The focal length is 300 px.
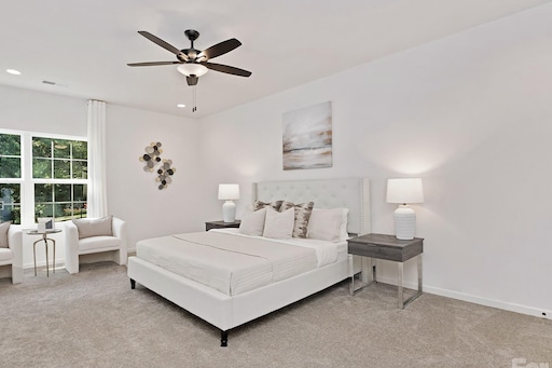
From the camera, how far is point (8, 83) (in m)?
4.62

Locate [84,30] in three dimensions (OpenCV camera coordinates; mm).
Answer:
(-1896, -1514, 3076)

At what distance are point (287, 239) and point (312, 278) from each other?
0.80 m

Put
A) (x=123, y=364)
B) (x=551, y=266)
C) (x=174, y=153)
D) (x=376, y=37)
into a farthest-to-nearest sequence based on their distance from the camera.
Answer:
1. (x=174, y=153)
2. (x=376, y=37)
3. (x=551, y=266)
4. (x=123, y=364)

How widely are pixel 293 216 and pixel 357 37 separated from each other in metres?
2.20

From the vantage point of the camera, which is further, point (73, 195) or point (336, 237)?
point (73, 195)

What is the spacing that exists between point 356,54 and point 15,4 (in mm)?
3367

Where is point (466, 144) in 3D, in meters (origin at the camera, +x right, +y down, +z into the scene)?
(2.01, -0.42, 3.20)

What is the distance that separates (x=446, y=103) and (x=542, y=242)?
1.64m

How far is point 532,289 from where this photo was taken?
2.80 m

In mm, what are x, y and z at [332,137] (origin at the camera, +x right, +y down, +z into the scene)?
(815, -659, 4377)

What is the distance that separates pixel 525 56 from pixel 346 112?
1934 mm

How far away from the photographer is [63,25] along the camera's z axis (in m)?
2.98

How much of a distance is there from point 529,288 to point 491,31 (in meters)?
2.52

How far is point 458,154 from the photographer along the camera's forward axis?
3.25 meters

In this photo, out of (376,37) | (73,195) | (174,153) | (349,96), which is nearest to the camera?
(376,37)

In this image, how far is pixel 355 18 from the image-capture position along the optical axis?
2930 mm

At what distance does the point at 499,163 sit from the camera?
2997 mm

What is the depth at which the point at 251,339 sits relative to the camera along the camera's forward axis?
2457mm

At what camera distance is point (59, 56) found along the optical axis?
366 cm

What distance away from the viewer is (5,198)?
15.7ft

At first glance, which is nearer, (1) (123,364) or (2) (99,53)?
(1) (123,364)

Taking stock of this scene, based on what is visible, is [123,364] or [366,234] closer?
[123,364]
